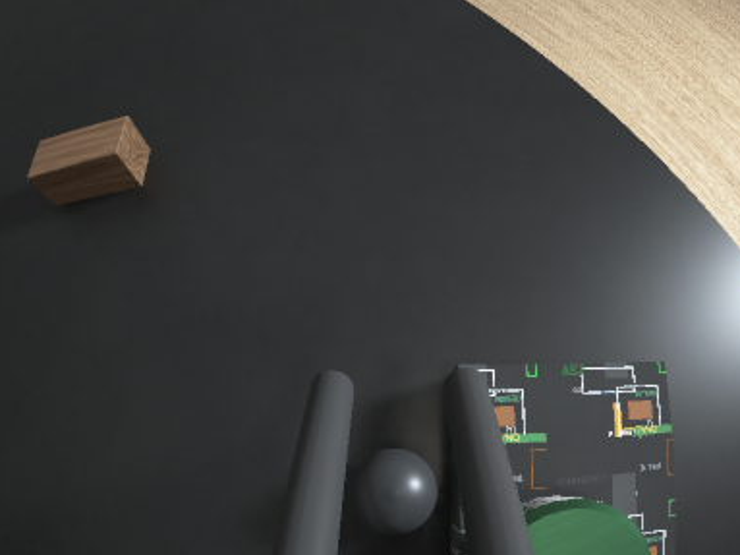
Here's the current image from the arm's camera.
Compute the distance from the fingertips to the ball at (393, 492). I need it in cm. 7.2 centimeters
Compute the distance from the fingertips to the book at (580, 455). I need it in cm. 11.9 centimeters
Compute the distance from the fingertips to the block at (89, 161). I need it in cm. 26.8 centimeters
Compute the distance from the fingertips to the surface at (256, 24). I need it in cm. 37.8 centimeters
